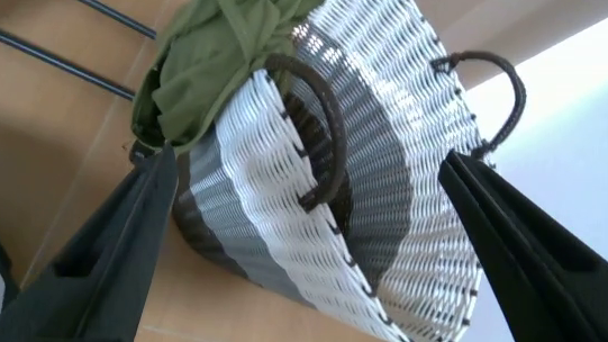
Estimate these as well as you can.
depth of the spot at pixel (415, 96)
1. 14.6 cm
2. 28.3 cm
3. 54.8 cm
3.

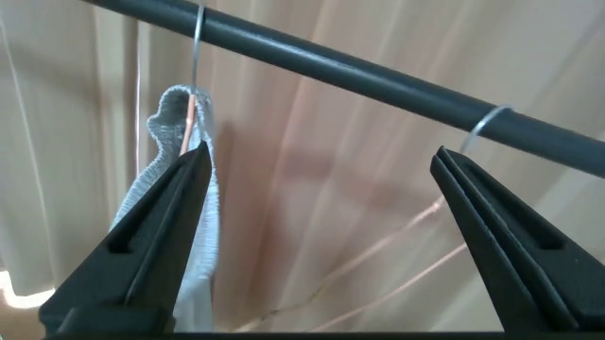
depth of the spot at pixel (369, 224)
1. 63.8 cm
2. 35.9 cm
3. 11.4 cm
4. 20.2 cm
1.

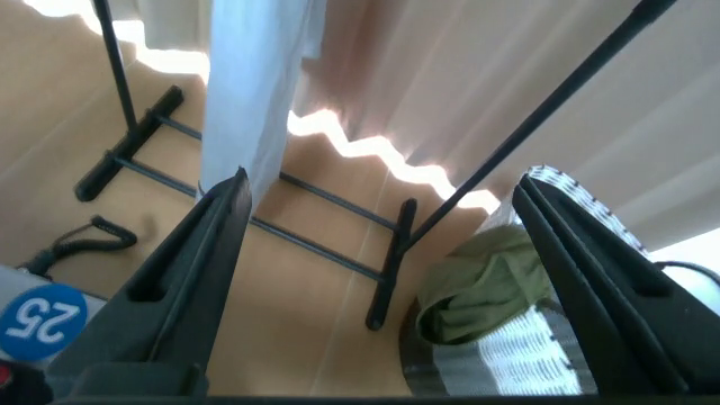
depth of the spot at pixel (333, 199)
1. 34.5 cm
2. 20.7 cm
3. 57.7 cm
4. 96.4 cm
4.

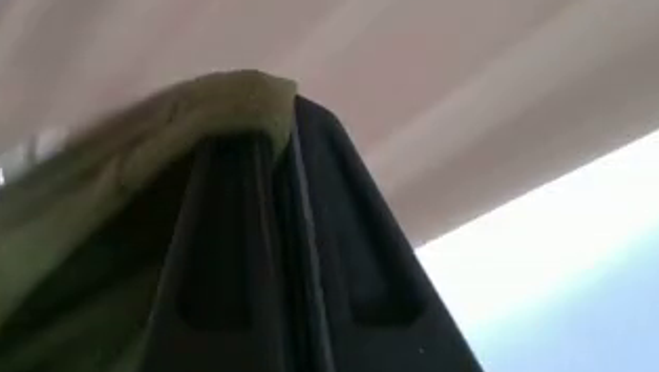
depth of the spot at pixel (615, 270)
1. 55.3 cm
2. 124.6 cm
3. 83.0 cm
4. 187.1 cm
3.

